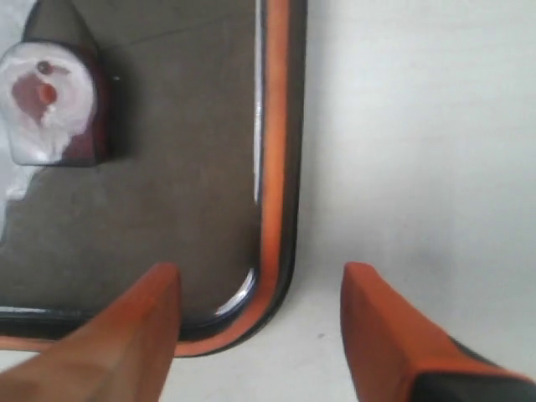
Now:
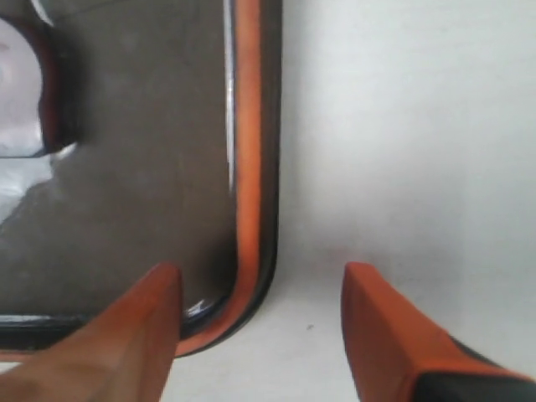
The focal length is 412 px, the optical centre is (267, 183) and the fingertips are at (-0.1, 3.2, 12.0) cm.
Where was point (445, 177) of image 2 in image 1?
[443, 193]
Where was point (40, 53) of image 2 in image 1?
[96, 76]
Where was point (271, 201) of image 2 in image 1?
[292, 213]
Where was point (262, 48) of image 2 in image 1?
[288, 82]
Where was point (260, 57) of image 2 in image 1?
[287, 90]
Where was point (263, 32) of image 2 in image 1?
[289, 68]
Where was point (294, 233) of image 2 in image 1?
[310, 246]
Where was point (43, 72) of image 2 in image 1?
[97, 93]
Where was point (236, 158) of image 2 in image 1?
[262, 174]
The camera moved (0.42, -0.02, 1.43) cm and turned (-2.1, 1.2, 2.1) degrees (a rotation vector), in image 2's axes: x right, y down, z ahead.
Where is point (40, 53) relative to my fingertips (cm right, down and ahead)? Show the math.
Match in image 1: (96, 76)
Lens distortion: small
Corrected for the turn = (96, 76) rotated by (2.1, -1.2, -2.1) degrees = (80, 65)
Parallax in x = 80 - 40 = 40 px
Pixels from centre = 80 - 267 = -187 px
Depth = (focal length · move right - pixels from centre · move ahead) / parallax = (412 · 0.42 - (-187) · 1.43) / 40 = (173.04 - (-267.41)) / 40 = 440.45 / 40 = 11.0 cm
Right of the camera = (x - centre x) · depth / focal length = (40 - 267) · 11.0 / 412 = -6.1 cm
Down from the camera = (y - centre y) · depth / focal length = (53 - 183) · 11.0 / 412 = -3.5 cm
From the fingertips = (right, down, depth) - fingertips = (-6.1, -3.5, 11.0) - (-0.1, 3.2, 12.0) = (-6.0, -6.7, -1.0) cm
Between the fingers? no
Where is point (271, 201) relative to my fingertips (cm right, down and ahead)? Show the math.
Match in image 1: (292, 213)
Lens distortion: small
Corrected for the turn = (292, 213) rotated by (2.1, -1.2, -2.1) degrees = (284, 197)
Parallax in x = 284 - 271 = 13 px
Pixels from centre = 284 - 267 = 17 px
Depth = (focal length · move right - pixels from centre · move ahead) / parallax = (412 · 0.42 - 17 · 1.43) / 13 = (173.04 - 24.31) / 13 = 148.73 / 13 = 11.4 cm
Right of the camera = (x - centre x) · depth / focal length = (271 - 267) · 11.4 / 412 = 0.1 cm
Down from the camera = (y - centre y) · depth / focal length = (201 - 183) · 11.4 / 412 = 0.5 cm
From the fingertips = (right, down, depth) - fingertips = (0.1, 0.5, 11.4) - (-0.1, 3.2, 12.0) = (0.2, -2.7, -0.6) cm
Between the fingers? no
